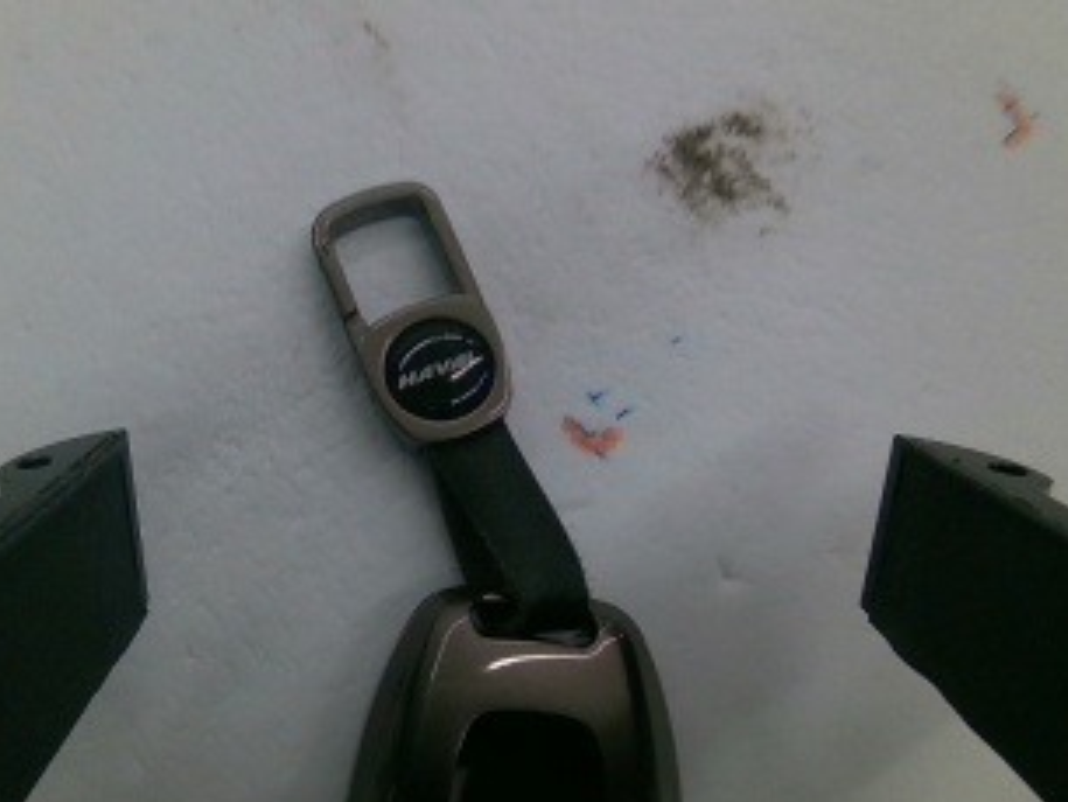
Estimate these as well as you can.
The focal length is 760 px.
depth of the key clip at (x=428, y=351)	0.111 m
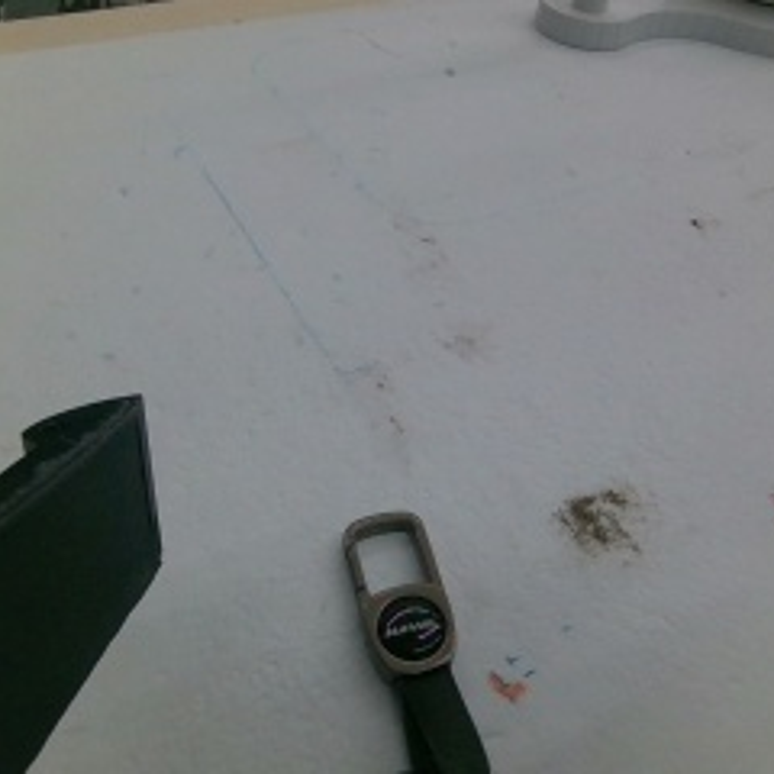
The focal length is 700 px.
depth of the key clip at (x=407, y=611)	0.163 m
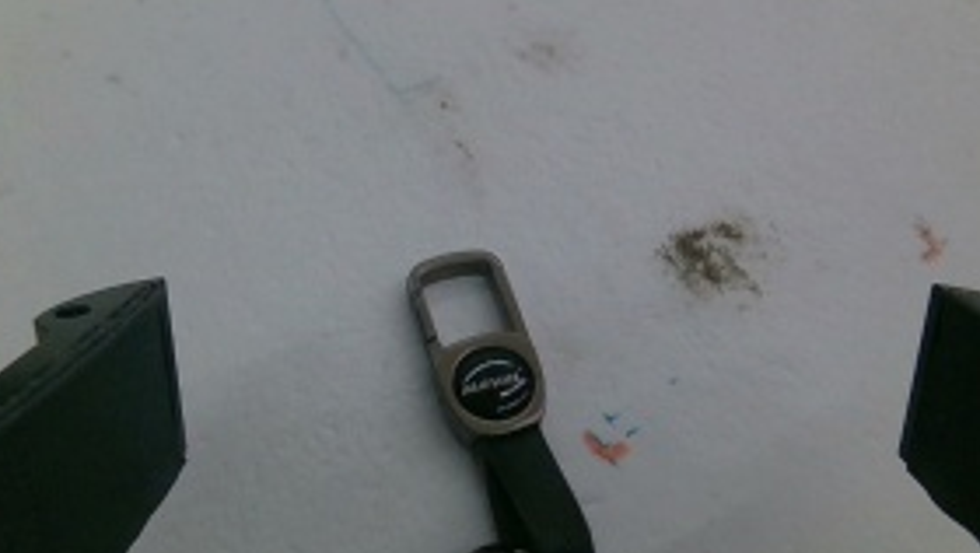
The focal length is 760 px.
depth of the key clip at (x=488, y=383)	0.148 m
